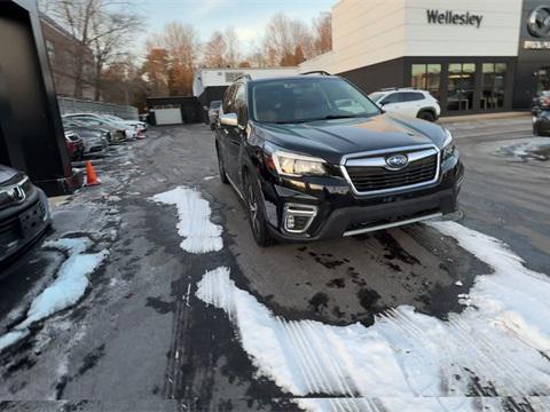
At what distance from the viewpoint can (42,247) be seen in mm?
3949

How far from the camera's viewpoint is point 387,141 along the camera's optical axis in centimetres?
290

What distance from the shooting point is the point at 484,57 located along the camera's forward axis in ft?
68.1

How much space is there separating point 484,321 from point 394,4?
22.0 meters

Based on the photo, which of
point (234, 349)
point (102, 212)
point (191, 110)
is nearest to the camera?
point (234, 349)

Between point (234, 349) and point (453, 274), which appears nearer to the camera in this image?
point (234, 349)

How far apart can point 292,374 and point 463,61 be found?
77.0ft

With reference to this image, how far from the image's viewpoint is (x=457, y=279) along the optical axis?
2885 mm

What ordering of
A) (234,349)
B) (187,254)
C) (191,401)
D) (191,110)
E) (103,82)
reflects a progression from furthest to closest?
(191,110) > (103,82) > (187,254) > (234,349) > (191,401)

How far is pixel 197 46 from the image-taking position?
194 ft

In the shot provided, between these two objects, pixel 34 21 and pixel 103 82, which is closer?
pixel 34 21

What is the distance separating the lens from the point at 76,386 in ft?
6.63

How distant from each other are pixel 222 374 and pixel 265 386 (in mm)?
268

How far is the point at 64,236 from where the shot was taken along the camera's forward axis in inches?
171

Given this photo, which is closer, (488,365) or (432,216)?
(488,365)

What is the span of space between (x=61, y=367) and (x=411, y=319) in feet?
7.56

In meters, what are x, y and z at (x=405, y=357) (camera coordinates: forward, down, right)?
(2.11, 0.92, 0.79)

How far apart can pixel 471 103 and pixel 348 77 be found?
9440 mm

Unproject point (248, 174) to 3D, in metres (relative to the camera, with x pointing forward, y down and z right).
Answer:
(3.64, -0.33, -0.28)

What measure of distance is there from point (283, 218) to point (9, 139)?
4.95m

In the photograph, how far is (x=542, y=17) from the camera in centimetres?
2095

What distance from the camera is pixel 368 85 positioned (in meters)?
24.2

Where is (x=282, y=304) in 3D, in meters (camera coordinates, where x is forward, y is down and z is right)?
(2.71, 0.77, 0.06)
